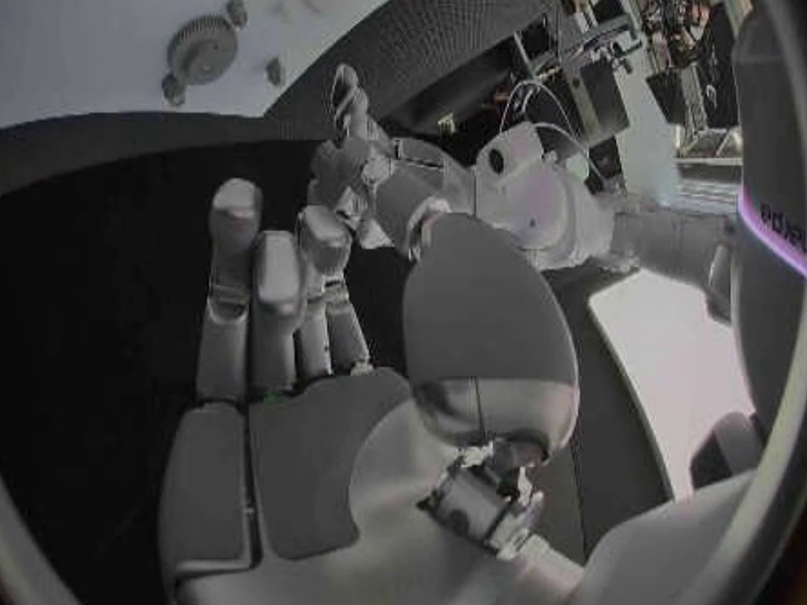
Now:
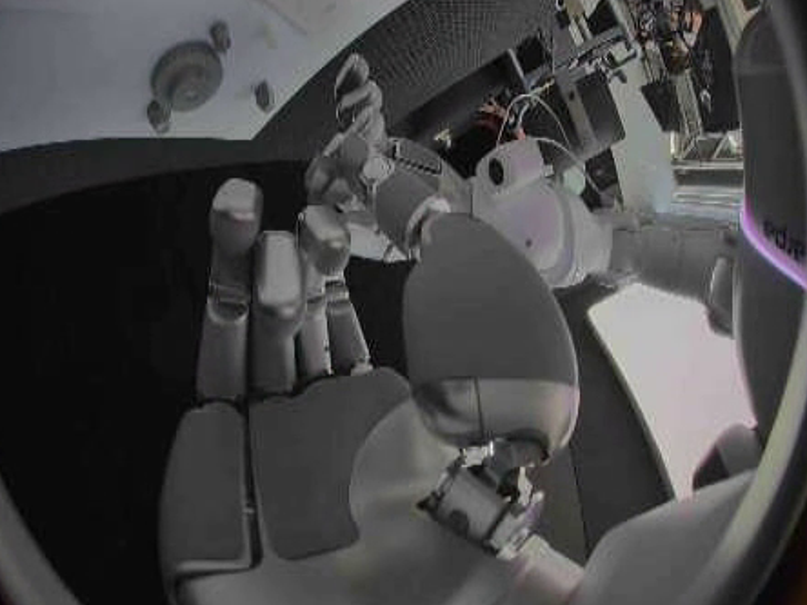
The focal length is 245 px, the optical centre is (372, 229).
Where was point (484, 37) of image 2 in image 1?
[490, 21]
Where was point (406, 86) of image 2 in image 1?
[412, 67]
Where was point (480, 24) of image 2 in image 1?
[486, 7]
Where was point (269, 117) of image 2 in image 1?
[281, 92]
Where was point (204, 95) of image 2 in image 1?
[219, 69]
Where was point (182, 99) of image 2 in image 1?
[198, 72]
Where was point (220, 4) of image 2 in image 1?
out of view
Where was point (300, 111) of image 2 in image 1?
[309, 89]
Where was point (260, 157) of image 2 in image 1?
[270, 134]
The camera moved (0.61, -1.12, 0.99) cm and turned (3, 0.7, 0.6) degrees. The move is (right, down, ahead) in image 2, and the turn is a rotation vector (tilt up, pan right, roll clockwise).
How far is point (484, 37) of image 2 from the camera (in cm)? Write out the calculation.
Match in image 1: (490, 21)
Lens distortion: too large to triangulate
Estimated depth ≈ 41.0 cm
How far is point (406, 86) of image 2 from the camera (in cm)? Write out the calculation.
Match in image 1: (412, 67)
Lens distortion: too large to triangulate
Estimated depth ≈ 48.2 cm
